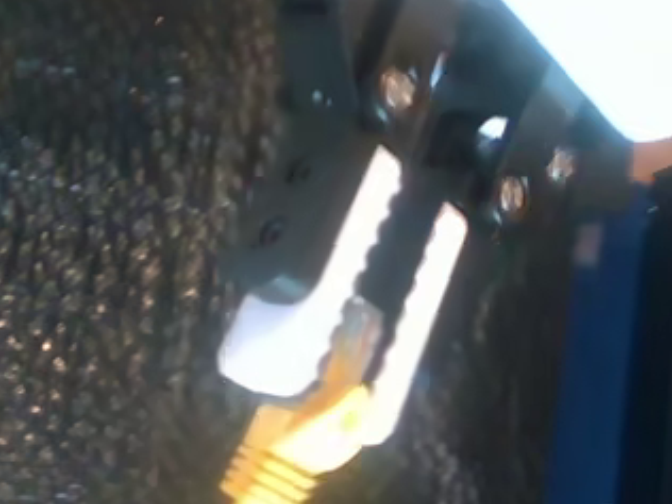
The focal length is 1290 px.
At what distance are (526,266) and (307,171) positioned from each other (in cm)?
44.0

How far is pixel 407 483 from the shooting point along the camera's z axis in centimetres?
61.2

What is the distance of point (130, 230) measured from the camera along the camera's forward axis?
22.26 inches

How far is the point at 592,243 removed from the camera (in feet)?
2.44

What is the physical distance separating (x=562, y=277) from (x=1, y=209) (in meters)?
0.29

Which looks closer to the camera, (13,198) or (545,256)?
(13,198)

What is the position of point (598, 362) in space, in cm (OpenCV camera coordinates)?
(15.1, 6.4, 73.4)

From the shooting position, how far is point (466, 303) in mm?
641

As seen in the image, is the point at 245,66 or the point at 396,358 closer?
the point at 396,358

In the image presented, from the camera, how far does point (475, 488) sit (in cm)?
63.0

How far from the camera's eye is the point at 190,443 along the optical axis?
0.57 metres

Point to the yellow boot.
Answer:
[283, 466]

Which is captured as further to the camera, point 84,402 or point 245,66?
point 245,66

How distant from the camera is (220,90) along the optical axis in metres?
0.59

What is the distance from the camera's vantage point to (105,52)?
0.57 m

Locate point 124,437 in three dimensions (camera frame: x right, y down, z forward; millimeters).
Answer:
(-89, 78, 554)

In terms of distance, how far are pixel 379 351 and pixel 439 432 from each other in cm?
38.1

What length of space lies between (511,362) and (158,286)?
7.41 inches
